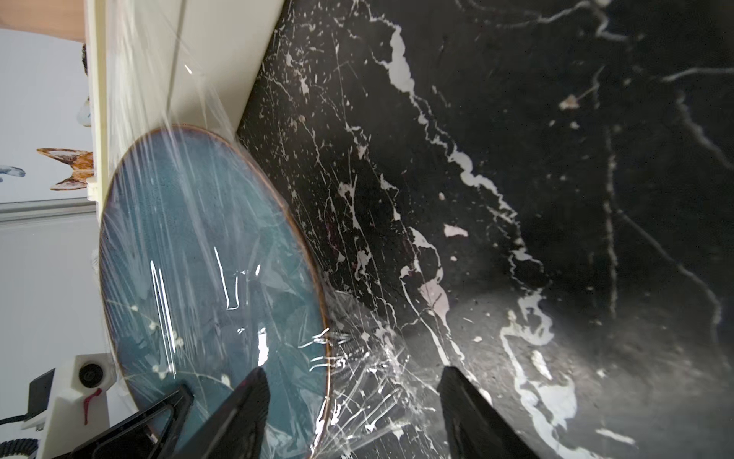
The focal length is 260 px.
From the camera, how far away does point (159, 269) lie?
176 mm

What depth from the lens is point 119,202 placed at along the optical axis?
0.182 m

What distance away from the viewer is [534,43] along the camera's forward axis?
93 millimetres

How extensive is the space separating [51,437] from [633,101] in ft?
1.148

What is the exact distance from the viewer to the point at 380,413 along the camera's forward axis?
0.586ft

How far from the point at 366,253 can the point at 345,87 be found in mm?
92

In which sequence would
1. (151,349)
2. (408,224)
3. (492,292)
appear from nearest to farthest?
(492,292) < (408,224) < (151,349)

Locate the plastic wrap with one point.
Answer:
[186, 238]

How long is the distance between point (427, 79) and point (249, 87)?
14.9 cm

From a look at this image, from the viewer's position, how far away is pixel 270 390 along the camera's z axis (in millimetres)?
80

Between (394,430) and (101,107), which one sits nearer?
(394,430)

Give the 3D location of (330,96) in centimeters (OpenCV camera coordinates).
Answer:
(-1.6, -7.7, 15.6)

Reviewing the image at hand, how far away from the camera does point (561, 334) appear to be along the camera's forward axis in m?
0.104

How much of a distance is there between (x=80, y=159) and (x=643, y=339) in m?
0.846

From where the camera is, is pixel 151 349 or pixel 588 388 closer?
pixel 588 388

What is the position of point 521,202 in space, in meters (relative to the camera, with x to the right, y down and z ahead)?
(0.068, -0.012, 0.105)

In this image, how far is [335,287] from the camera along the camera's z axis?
0.605 ft

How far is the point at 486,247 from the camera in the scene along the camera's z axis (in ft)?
0.381
